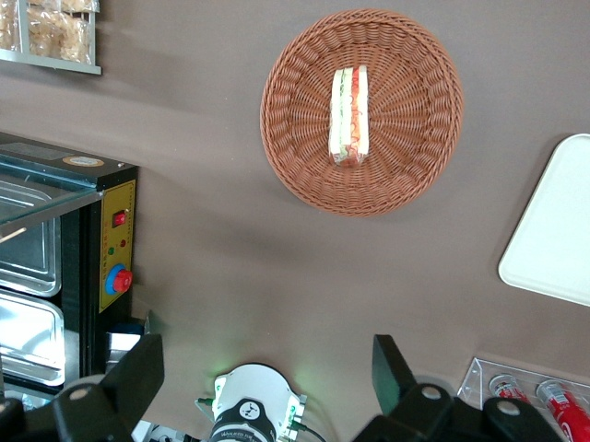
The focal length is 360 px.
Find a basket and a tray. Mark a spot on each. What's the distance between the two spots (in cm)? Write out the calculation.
Basket: pixel (304, 167), depth ≈ 59.1 cm
Tray: pixel (552, 231), depth ≈ 58.7 cm
Difference in the image plane ≈ 42.4 cm
Depth difference = 59.1 - 58.7 = 0.4 cm
Straight-line distance = √(difference in the image plane² + depth difference²) = √(42.4² + 0.4²) = 42.4 cm
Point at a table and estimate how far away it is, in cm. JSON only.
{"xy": [230, 267], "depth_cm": 69.1}
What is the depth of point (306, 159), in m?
0.592
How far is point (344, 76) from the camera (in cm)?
51.7
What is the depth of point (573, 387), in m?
0.670
